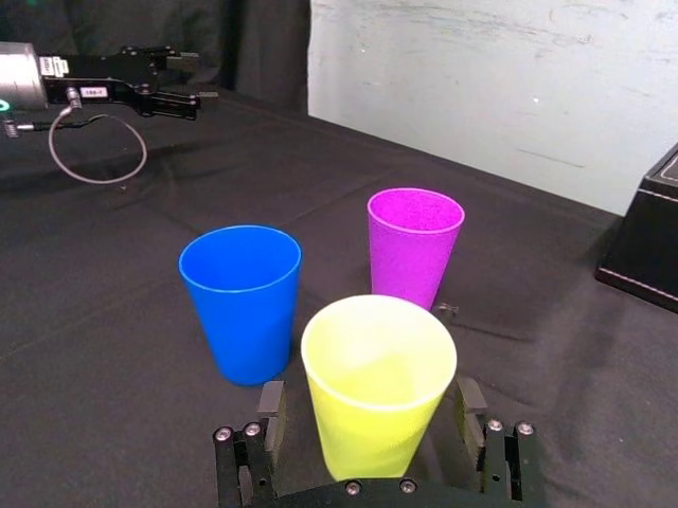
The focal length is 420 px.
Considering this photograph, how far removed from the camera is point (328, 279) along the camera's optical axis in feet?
1.126

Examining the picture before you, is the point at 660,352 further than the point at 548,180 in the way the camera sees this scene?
No

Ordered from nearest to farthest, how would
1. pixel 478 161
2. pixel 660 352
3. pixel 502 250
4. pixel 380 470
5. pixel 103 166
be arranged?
pixel 380 470
pixel 660 352
pixel 502 250
pixel 103 166
pixel 478 161

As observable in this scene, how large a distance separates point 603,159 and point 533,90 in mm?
161

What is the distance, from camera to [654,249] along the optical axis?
316mm

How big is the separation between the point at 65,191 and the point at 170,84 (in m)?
0.501

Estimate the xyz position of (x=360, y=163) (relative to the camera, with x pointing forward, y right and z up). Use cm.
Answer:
(54.9, 2.3, 12.8)

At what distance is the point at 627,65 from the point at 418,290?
566mm

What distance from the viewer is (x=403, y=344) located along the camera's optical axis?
20.2cm

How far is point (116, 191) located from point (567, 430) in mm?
472

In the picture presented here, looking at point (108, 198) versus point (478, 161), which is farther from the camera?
point (478, 161)

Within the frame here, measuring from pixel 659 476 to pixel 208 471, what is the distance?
0.233 metres

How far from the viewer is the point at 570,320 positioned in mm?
314

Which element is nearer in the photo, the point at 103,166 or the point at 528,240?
the point at 528,240

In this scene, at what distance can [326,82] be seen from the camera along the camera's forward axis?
1.012 meters

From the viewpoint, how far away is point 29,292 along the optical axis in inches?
12.39

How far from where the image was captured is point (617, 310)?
32.5cm

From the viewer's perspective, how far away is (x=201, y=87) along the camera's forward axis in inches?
33.60

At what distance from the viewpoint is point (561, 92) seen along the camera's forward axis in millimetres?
668

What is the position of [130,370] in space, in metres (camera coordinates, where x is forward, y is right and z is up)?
(0.258, -0.132, -0.069)

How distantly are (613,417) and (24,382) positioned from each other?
1.155ft

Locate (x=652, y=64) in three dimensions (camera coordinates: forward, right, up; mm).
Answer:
(577, 431, 275)

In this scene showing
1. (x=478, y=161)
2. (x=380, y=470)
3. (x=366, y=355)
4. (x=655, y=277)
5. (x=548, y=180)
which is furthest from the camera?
(x=478, y=161)
